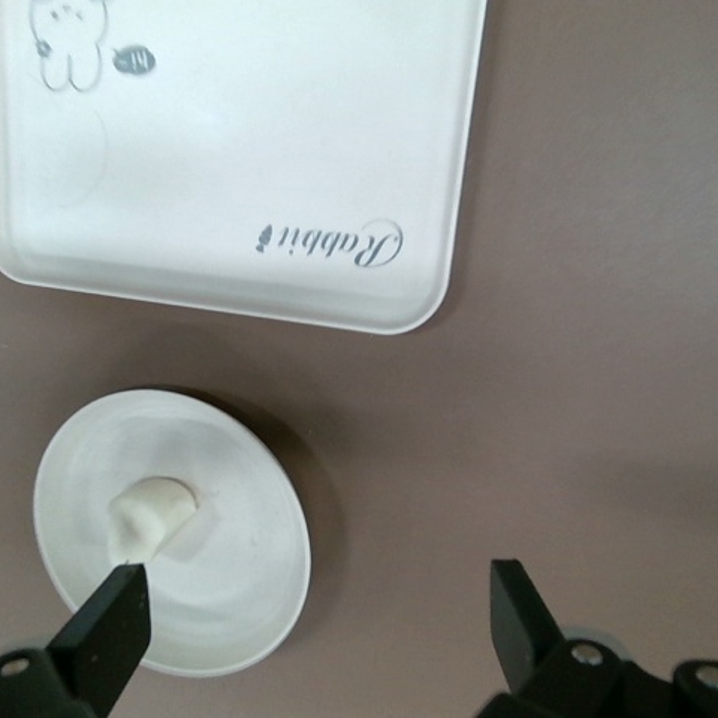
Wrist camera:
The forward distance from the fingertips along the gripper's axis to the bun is 20.0 cm.
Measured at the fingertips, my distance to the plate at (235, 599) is 26.0 cm.
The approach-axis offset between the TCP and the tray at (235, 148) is 19.4 cm.
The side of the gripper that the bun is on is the left.
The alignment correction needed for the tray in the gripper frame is 5.9 cm to the left and 16.3 cm up.
